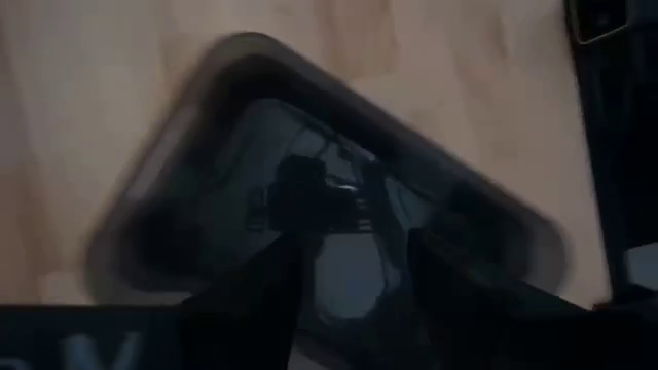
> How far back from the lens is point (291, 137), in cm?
Approximately 27.0 cm
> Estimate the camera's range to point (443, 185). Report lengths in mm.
Approximately 281 mm
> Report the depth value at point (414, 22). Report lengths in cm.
Approximately 27.6 cm
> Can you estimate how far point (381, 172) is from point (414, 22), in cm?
Approximately 12.8 cm
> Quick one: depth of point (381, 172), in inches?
Approximately 10.9 in
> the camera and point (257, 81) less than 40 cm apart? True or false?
True
